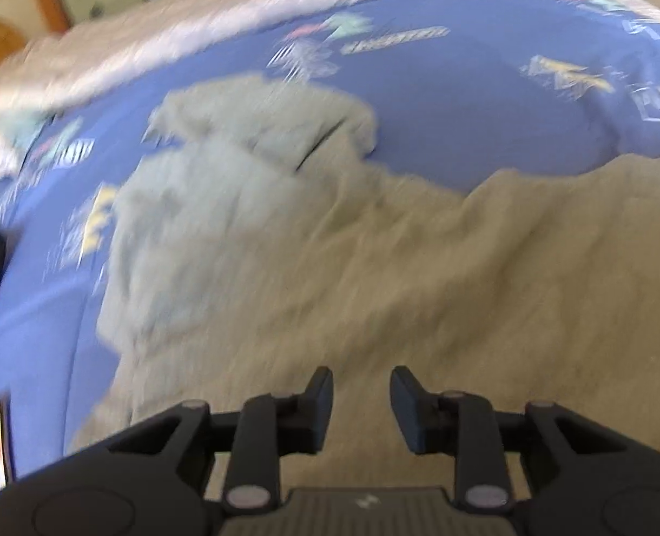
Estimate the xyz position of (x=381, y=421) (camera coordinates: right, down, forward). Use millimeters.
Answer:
(23, 72, 179)

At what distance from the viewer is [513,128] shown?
31.3cm

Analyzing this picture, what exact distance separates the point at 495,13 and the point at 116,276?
0.664m

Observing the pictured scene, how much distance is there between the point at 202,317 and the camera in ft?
0.716

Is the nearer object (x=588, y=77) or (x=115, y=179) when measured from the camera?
(x=588, y=77)

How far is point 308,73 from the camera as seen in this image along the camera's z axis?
0.493m

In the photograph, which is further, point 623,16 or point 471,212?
point 623,16

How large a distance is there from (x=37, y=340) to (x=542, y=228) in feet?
1.360

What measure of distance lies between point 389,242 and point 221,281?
101 mm

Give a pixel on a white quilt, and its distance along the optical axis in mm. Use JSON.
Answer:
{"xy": [276, 4], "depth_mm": 702}

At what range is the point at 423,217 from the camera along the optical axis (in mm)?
237

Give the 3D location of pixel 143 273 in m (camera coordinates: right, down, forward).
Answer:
(-0.122, 0.003, 0.243)

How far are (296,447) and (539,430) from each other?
5.7 cm

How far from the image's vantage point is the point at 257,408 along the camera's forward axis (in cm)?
9.2

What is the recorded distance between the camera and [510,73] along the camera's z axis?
0.387m

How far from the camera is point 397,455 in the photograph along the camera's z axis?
166 millimetres

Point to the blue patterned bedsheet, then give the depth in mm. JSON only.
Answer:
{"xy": [466, 101], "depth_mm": 360}

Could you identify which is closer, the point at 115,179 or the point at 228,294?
the point at 228,294

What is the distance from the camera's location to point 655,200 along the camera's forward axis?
20.6 cm
